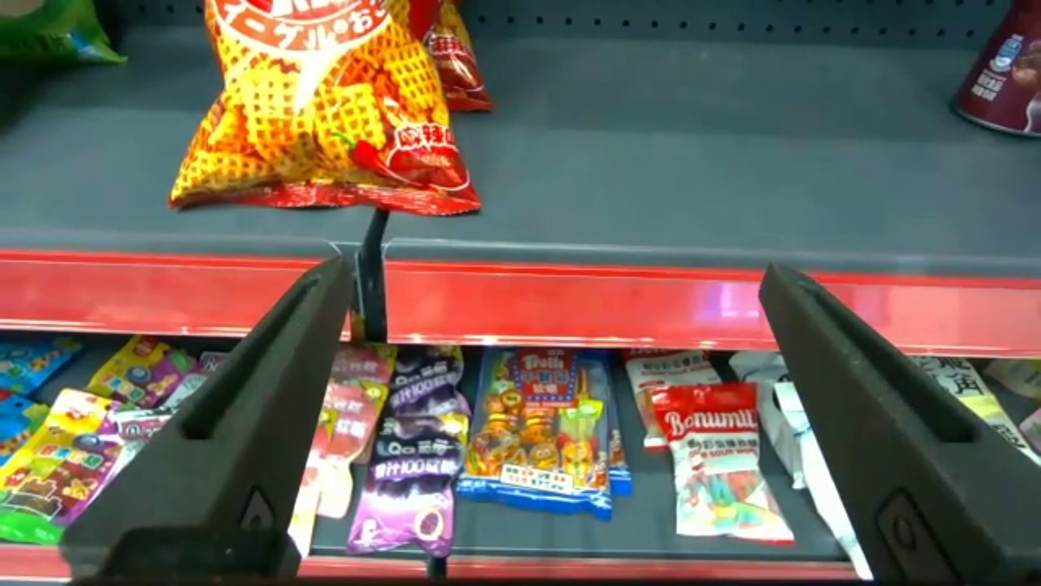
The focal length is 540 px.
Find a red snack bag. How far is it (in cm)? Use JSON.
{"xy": [706, 412], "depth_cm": 52.4}
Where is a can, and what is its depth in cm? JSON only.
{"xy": [999, 95], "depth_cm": 30.2}
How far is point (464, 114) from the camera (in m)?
0.303
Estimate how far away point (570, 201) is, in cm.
24.3
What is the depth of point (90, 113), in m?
0.298
